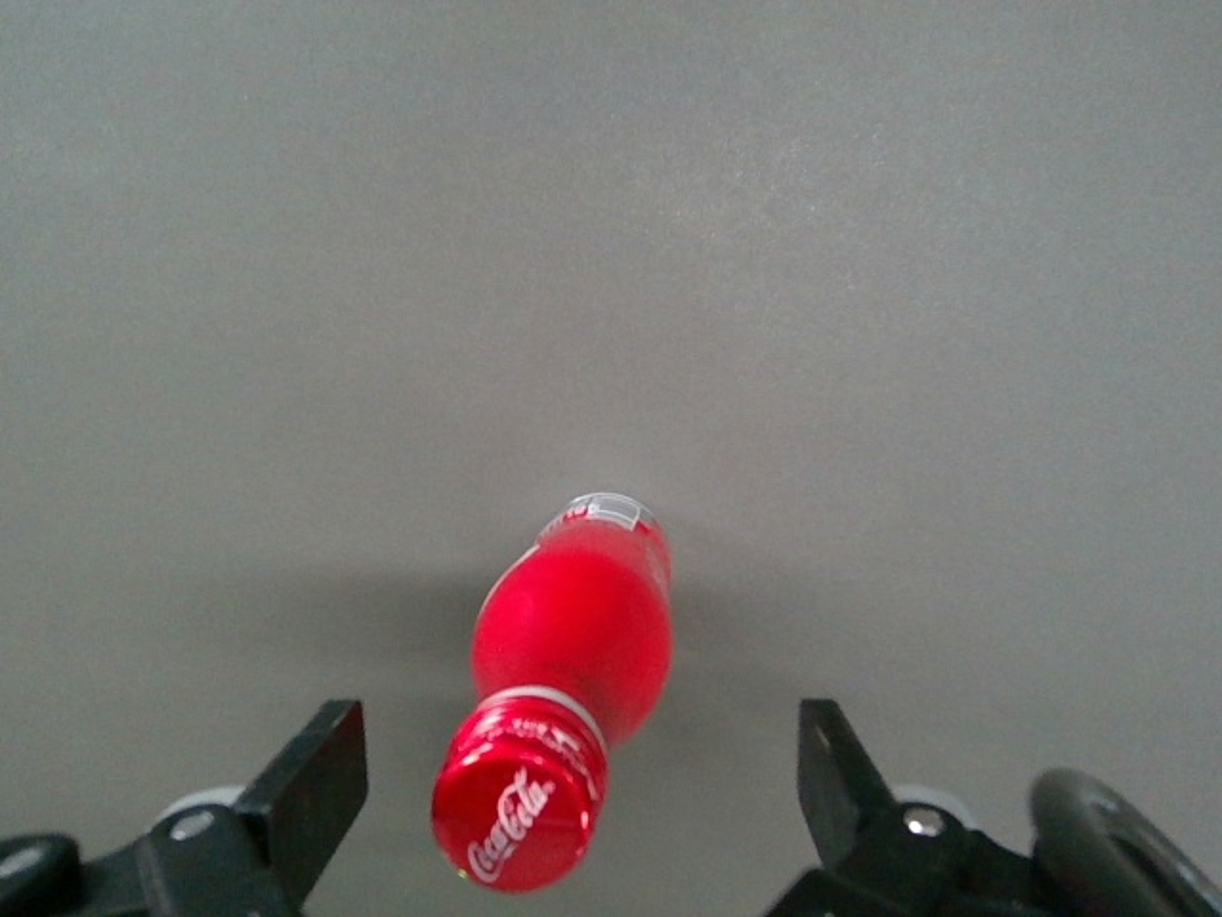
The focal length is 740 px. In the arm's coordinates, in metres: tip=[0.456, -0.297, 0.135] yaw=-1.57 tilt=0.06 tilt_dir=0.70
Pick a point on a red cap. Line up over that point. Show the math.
Red cap: at (520, 791)
Where the gripper would land: (573, 712)
Offset right in the picture ≈ -0.002 m
Offset up in the picture ≈ 0.010 m, after correcting for the viewing angle (in raw pixels, the point is below the landing spot)
Picture right, in the arm's axes = (cos(yaw), sin(yaw)) = (cos(-1.57), sin(-1.57)) = (0.001, -1.000)
Picture up, in the arm's axes = (-sin(yaw), cos(yaw)) = (1.000, 0.001)
Move = offset right · picture right + offset up · picture up = -0.002 · (0.001, -1.000) + 0.010 · (1.000, 0.001) = (0.010, 0.002) m
New position = tip + move = (0.456, -0.297) + (0.010, 0.002) = (0.466, -0.295) m
Length of the move = √(0.010² + 0.002²) = 0.010 m
Lined up before the move (within 0.02 m)? 0.010 < 0.02, so yes
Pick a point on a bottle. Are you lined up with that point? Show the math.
Bottle: at (569, 648)
Where the gripper would land: (573, 712)
Offset right in the picture ≈ 0.001 m
Offset up in the picture ≈ 0.018 m
Picture right, in the arm's axes = (cos(yaw), sin(yaw)) = (cos(-1.57), sin(-1.57)) = (0.001, -1.000)
Picture up, in the arm's axes = (-sin(yaw), cos(yaw)) = (1.000, 0.001)
Move = offset right · picture right + offset up · picture up = 0.001 · (0.001, -1.000) + 0.018 · (1.000, 0.001) = (0.018, -0.001) m
New position = tip + move = (0.456, -0.297) + (0.018, -0.001) = (0.474, -0.298) m
Length of the move = √(0.018² + (-0.001)²) = 0.018 m
Lined up (within 0.02 m)? 0.018 < 0.02, so yes
